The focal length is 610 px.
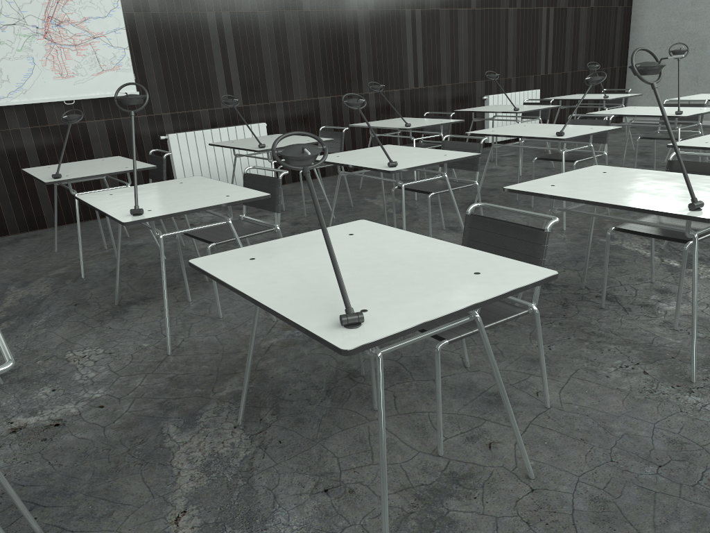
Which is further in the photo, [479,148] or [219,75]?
[219,75]

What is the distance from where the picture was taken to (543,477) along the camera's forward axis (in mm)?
1867

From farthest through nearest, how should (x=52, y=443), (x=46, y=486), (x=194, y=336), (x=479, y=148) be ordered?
(x=479, y=148) > (x=194, y=336) > (x=52, y=443) > (x=46, y=486)

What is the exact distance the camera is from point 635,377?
2376mm

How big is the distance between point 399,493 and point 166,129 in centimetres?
493

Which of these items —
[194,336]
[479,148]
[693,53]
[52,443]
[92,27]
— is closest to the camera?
[52,443]

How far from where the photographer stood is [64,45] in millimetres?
5166

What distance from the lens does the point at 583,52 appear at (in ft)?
30.4

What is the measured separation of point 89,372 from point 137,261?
170 cm

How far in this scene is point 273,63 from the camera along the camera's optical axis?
6416 mm

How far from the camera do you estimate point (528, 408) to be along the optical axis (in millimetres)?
2222

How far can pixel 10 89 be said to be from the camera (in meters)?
5.03

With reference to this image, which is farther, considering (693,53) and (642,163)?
(693,53)

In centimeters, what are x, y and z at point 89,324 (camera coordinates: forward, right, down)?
(326, -141, 31)

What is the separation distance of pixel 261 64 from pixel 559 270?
409cm

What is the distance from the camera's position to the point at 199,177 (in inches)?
140

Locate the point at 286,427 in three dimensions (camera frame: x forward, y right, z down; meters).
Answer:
(2.22, -0.25, 0.58)

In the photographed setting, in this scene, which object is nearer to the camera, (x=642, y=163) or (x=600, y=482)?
(x=600, y=482)

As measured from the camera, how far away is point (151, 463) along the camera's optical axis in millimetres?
2064

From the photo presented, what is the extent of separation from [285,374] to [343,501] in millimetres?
837

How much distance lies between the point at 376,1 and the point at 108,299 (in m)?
4.95

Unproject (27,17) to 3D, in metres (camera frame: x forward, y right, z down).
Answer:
(4.95, -2.64, -2.01)

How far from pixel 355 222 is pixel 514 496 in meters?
1.08
